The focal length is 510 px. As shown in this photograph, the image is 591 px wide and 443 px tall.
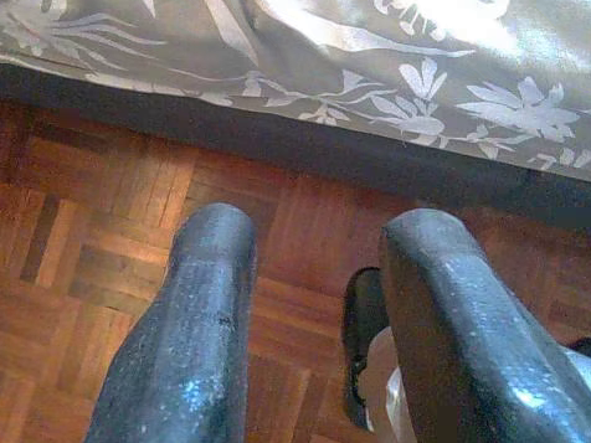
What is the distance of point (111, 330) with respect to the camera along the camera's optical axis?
690 millimetres

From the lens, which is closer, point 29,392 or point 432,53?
point 432,53

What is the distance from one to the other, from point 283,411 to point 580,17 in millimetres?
579

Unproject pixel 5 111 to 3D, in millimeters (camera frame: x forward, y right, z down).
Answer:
(729, -435, -166)

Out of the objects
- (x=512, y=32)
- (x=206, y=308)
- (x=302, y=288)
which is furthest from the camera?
(x=302, y=288)

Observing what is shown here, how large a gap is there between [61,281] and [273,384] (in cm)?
33.3

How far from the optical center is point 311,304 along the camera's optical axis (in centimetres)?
68.3

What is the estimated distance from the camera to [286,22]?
28.1cm

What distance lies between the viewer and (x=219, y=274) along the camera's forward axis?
72 millimetres

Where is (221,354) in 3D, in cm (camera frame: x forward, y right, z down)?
(6.1, -0.9, 1.6)

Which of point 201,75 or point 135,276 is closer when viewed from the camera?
point 201,75

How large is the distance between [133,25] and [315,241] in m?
0.425

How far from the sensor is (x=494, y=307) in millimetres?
66

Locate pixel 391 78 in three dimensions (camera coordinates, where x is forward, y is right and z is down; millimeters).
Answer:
(312, 60, -89)

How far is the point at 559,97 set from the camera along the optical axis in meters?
0.293

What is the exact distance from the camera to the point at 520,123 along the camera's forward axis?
330mm

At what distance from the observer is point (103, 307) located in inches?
27.36

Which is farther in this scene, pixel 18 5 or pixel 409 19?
pixel 18 5

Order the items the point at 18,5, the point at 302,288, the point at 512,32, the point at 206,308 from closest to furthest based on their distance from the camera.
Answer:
the point at 206,308, the point at 512,32, the point at 18,5, the point at 302,288

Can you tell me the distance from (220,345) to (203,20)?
0.277 metres

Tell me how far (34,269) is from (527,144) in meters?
0.656

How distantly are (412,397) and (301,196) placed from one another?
61.3 cm

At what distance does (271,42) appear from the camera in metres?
0.301
